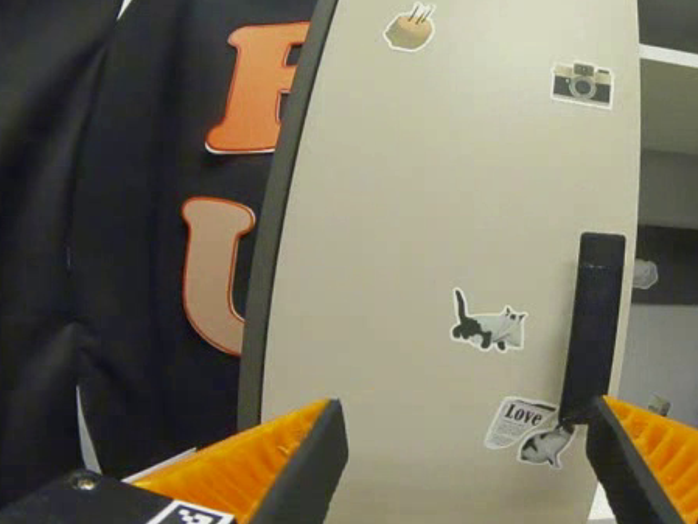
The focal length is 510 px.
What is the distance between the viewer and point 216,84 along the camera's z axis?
3.036 ft

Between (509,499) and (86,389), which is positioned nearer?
(509,499)

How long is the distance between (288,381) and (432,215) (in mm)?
179

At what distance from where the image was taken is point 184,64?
0.94 m

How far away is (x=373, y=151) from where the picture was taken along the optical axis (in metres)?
0.35

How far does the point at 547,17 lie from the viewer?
1.061 feet

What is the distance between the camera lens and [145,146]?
3.124 ft

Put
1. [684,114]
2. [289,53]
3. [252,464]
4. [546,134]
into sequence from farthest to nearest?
[289,53]
[684,114]
[546,134]
[252,464]

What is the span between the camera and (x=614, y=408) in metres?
0.14

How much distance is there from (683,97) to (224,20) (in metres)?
0.91

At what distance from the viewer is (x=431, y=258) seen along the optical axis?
0.34 m

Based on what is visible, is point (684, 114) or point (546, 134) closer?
point (546, 134)

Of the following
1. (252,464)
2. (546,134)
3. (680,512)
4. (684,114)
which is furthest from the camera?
(684,114)

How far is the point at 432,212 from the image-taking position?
1.122ft

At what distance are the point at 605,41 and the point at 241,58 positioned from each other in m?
0.78

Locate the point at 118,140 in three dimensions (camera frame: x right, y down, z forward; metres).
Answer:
(-0.491, -0.250, 0.935)

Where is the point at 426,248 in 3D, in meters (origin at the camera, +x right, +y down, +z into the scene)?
(0.054, -0.011, 0.344)

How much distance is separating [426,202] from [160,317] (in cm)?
82.3

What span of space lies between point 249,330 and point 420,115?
0.22 meters

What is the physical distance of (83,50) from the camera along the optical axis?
2.825 ft

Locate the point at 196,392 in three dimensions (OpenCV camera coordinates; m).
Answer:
(-0.331, 0.322, 1.000)

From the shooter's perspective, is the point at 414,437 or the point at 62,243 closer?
the point at 414,437

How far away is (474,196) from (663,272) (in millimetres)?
431
